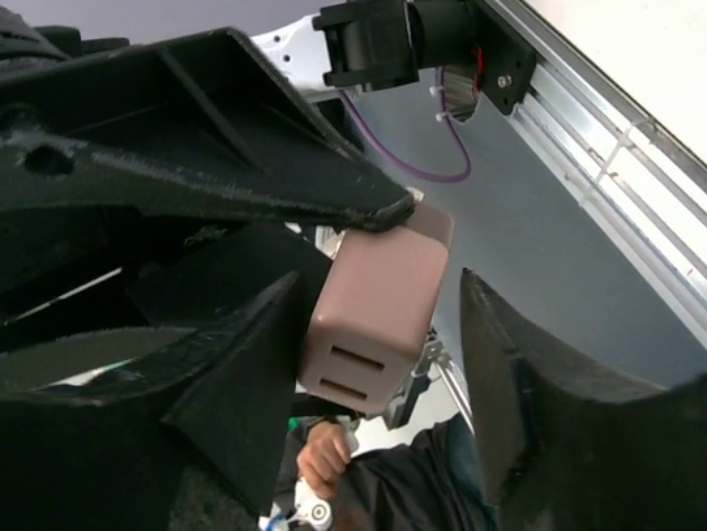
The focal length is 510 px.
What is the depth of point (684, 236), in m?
0.348
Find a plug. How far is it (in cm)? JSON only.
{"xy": [371, 316], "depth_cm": 11.1}
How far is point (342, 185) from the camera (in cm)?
12.4
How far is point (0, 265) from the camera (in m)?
0.140
